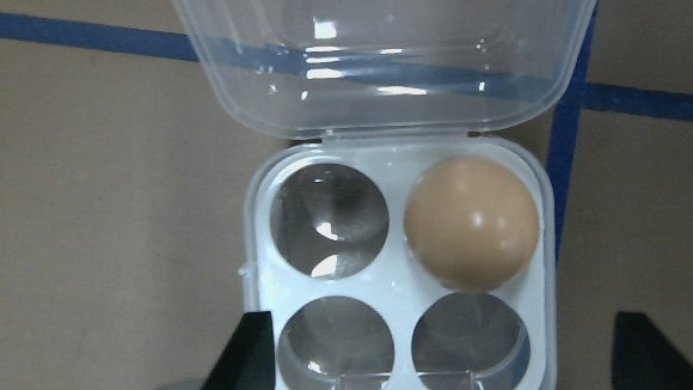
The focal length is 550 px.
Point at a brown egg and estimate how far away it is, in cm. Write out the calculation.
Position in the image: (471, 220)
Edge pixels: (431, 167), (513, 277)
Span in the image = √((513 - 431)² + (277 - 167)²) = 137 px
True span ≈ 4.0 cm
Depth = focal length · true span / span in the image = 550 · 4.0 / 137 = 16.1 cm
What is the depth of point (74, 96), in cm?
21.7
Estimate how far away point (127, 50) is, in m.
0.21
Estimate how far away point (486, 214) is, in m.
0.16
